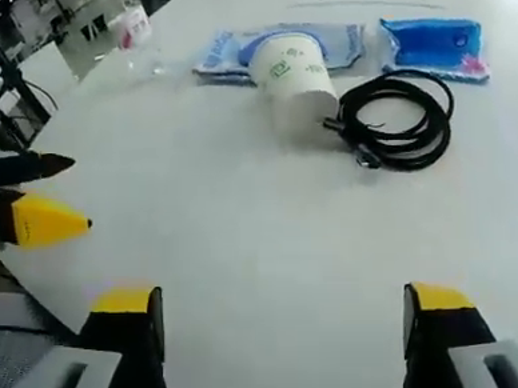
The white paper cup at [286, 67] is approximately 51 mm in width.
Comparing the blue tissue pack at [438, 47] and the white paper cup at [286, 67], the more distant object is the blue tissue pack.
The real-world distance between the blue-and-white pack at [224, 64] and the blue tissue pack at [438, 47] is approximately 257 mm.
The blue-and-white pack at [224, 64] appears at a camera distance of 330 mm.
